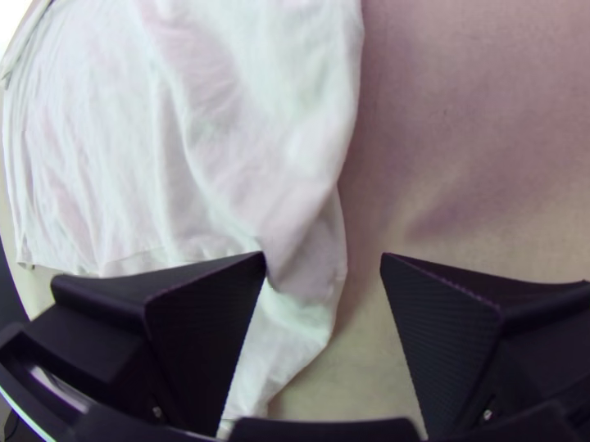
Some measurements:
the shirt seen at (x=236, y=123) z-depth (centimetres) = 11.7
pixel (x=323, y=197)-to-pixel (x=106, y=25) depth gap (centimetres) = 3.9
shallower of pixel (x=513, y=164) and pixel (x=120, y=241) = pixel (x=513, y=164)
